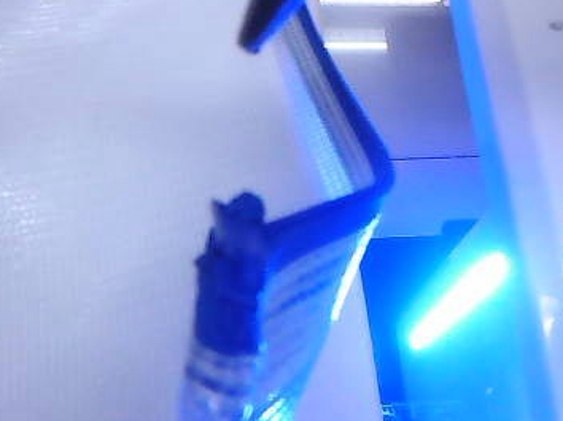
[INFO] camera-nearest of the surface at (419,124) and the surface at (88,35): the surface at (88,35)
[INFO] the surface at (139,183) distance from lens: 29.7 centimeters
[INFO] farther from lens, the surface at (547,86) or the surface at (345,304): the surface at (547,86)
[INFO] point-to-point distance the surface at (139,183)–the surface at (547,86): 20.1 centimeters
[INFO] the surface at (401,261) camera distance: 95.8 centimeters
